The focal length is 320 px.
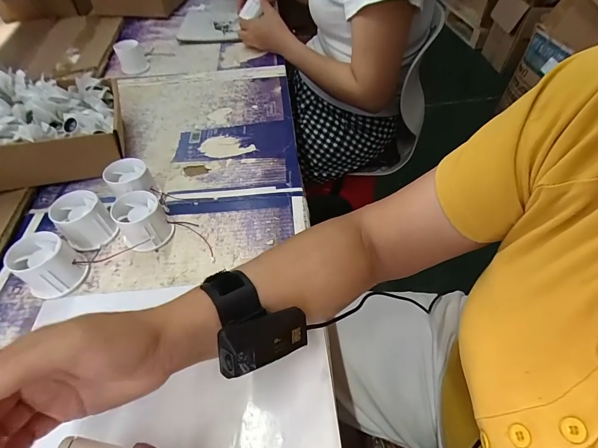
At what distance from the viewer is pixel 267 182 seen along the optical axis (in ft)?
1.478

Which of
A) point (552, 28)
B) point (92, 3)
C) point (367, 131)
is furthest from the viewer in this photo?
point (552, 28)

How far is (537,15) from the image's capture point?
189.0cm

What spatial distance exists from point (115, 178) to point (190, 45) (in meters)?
0.492

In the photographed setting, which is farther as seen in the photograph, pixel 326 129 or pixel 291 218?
pixel 326 129

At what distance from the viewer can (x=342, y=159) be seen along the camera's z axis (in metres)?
0.785

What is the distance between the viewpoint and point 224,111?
0.577 m

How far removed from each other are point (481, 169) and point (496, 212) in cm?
3.3

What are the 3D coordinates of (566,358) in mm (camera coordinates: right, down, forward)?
(158, 80, 187)

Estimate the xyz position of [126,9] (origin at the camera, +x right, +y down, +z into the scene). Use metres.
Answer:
(-0.467, -0.580, 0.859)

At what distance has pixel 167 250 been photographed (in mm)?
379

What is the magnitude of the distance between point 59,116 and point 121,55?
0.281 m

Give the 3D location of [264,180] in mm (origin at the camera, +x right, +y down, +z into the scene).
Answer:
(-50, -63, 455)

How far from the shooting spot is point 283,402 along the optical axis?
0.276 metres

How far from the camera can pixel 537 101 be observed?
204mm

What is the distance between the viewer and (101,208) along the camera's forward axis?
367 mm

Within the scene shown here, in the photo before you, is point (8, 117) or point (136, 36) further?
point (136, 36)

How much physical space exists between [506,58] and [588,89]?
89.21 inches

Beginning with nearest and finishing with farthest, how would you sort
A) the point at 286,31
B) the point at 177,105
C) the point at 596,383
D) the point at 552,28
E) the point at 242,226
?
the point at 596,383 < the point at 242,226 < the point at 177,105 < the point at 286,31 < the point at 552,28

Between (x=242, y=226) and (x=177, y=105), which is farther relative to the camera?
(x=177, y=105)

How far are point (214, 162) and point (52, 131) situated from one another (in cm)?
21.2

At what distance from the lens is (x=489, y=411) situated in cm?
22.0

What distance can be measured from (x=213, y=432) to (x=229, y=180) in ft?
1.004
